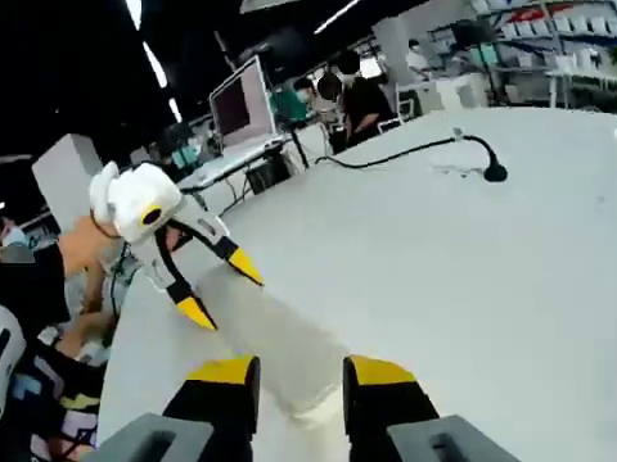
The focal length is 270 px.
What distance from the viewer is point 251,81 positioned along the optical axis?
667 millimetres

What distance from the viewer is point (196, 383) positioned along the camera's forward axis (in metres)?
0.077

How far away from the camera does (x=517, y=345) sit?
90mm

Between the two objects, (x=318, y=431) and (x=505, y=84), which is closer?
(x=318, y=431)

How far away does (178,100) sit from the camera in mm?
4119

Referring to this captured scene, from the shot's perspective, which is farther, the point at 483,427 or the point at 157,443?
the point at 483,427

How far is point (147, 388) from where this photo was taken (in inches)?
5.86

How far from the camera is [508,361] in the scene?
86 millimetres

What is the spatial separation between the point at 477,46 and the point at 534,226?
384.8 centimetres

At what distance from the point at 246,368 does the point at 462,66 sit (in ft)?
17.299

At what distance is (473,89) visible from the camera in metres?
2.854

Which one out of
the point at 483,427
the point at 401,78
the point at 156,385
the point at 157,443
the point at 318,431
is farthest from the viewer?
the point at 401,78

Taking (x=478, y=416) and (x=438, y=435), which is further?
(x=478, y=416)

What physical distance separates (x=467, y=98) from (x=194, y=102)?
14.675 feet

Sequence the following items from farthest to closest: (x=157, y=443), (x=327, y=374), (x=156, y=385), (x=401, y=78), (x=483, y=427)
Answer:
(x=401, y=78) → (x=156, y=385) → (x=327, y=374) → (x=483, y=427) → (x=157, y=443)

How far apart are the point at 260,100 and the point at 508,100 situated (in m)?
4.165

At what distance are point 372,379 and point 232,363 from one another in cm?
5.3

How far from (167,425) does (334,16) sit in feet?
17.712

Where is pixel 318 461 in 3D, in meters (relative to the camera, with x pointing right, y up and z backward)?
(0.005, -0.097, -0.083)

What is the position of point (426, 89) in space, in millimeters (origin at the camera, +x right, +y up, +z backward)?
(1451, 1747, -2789)

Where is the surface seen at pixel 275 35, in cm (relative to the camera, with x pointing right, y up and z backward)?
(-23.8, 148.5, -165.6)

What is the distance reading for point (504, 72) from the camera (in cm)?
308.4

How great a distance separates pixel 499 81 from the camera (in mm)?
2918
